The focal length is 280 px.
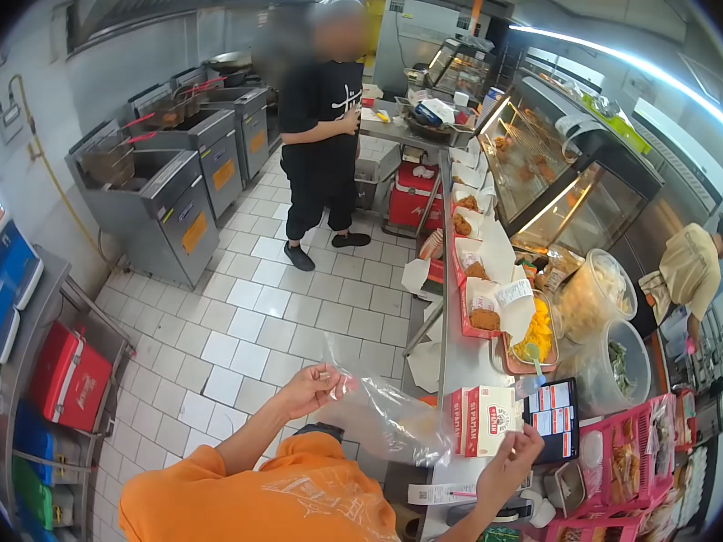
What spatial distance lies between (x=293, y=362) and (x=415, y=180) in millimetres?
1385

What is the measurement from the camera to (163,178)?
100.3 centimetres

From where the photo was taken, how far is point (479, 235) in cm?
103.1

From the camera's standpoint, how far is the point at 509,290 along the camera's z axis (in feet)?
2.38

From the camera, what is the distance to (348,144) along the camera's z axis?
1.26 meters

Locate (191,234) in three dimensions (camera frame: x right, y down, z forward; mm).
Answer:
(-956, -211, 1356)

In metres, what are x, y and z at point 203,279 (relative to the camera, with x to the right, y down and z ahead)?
(-1.084, 0.049, 1.689)

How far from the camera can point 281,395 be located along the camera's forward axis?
40.7cm

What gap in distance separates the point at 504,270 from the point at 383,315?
1043 mm

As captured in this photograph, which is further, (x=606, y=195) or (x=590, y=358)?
(x=606, y=195)

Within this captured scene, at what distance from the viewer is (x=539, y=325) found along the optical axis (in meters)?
0.78

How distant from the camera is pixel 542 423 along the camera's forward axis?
0.59m

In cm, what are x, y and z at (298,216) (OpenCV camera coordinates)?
(-35.2, -30.6, 151.1)

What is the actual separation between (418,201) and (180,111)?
1.81 meters

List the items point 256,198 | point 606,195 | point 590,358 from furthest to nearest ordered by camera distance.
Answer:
point 256,198
point 606,195
point 590,358

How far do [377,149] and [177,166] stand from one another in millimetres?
2417

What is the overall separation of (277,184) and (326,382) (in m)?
2.31

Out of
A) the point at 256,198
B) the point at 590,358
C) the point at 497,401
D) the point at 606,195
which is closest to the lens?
the point at 497,401

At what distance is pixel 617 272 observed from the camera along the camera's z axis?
2.201 ft

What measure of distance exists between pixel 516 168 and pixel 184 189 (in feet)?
5.56

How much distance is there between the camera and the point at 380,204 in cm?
208.2

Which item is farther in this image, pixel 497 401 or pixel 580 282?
pixel 580 282
